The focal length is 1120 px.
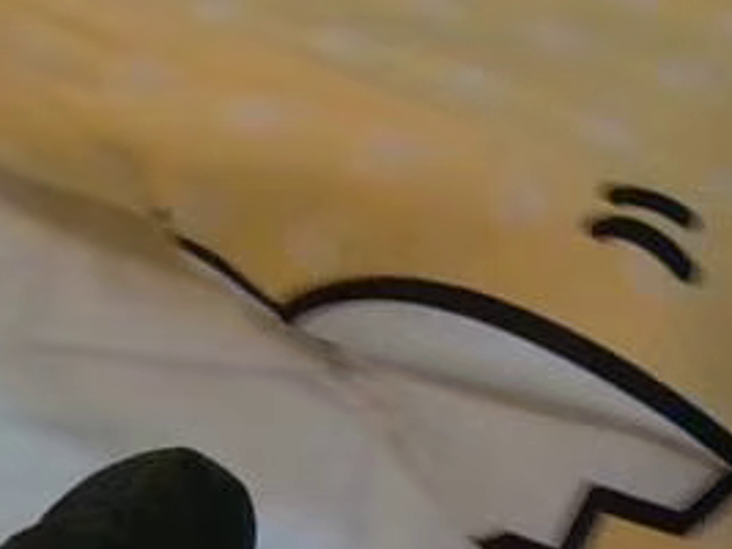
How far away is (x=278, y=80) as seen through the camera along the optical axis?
0.834ft

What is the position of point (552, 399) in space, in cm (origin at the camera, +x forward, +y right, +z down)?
(22.6, 3.8, 2.6)

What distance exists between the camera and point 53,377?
0.30 meters

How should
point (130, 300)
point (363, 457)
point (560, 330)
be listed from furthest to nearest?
1. point (130, 300)
2. point (363, 457)
3. point (560, 330)

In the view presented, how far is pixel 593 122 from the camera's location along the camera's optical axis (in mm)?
238

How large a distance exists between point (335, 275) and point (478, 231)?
0.03 m

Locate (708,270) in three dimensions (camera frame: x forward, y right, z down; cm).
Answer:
(22.3, 7.0, -0.1)

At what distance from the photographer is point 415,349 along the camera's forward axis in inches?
9.46

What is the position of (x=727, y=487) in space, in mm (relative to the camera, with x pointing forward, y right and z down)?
(219, 74, 43)

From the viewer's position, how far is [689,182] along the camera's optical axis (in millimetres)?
230

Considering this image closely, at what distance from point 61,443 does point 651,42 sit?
0.567 ft

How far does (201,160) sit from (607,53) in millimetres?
91

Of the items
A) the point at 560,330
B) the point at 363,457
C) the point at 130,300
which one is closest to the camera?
the point at 560,330

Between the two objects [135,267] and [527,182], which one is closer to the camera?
[527,182]

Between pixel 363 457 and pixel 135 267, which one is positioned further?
pixel 135 267

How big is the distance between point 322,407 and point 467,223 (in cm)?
6.7

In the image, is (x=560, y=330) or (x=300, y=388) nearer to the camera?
(x=560, y=330)

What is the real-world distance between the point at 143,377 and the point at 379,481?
0.07 m

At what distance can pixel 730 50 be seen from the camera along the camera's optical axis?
249mm

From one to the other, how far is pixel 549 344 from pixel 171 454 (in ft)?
0.45

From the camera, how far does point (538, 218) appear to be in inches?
8.94

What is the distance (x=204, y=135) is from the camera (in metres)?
0.25

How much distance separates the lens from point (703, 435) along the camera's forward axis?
21.4 centimetres
